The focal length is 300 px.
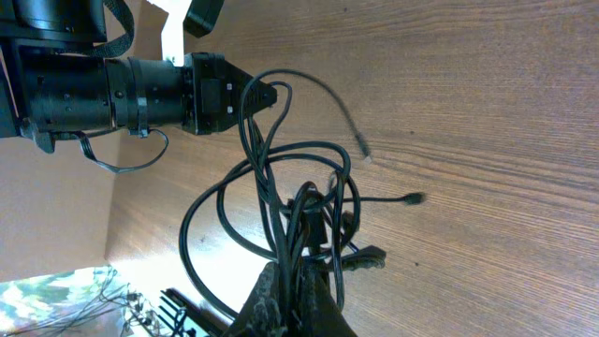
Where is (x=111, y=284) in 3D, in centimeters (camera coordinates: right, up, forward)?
(-139.6, -87.7, 227.0)

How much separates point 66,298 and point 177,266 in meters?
2.146

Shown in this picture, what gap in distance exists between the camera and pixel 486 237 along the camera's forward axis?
0.974 feet

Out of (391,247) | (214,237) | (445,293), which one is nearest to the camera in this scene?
(445,293)

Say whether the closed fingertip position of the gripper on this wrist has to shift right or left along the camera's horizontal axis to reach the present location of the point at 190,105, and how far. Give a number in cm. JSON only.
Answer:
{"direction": "left", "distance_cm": 8.9}

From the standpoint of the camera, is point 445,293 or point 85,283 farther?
point 85,283

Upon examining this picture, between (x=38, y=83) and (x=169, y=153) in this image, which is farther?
(x=169, y=153)

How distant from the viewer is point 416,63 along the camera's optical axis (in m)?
0.353

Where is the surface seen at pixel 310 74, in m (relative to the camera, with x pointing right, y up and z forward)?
(0.020, 0.138, 0.449)

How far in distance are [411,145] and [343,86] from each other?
126mm

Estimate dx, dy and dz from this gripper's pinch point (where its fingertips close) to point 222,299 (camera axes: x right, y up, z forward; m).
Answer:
(-0.131, -0.196, 0.438)

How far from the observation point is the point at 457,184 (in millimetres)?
316

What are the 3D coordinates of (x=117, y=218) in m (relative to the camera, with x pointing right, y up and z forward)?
(-0.491, -0.139, 0.827)

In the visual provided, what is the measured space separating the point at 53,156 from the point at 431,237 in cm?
85.3

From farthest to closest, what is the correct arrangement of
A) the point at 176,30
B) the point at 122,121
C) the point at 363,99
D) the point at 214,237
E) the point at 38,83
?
the point at 214,237, the point at 363,99, the point at 176,30, the point at 122,121, the point at 38,83

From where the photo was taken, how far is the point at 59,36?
193mm

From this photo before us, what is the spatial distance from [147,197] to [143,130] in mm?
547

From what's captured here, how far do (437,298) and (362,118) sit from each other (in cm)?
22.3

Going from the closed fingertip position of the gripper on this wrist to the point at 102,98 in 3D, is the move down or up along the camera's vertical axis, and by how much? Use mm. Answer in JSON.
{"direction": "up", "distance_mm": 85}

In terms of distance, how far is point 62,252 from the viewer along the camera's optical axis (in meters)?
0.777

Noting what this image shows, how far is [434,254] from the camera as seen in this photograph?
0.325 metres

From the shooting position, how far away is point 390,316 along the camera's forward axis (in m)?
0.349

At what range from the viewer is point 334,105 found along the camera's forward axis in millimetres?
419

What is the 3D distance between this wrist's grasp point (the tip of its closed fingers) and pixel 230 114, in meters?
0.206

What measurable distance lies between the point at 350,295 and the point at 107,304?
258.1cm

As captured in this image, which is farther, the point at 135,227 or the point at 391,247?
the point at 135,227

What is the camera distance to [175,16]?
255 millimetres
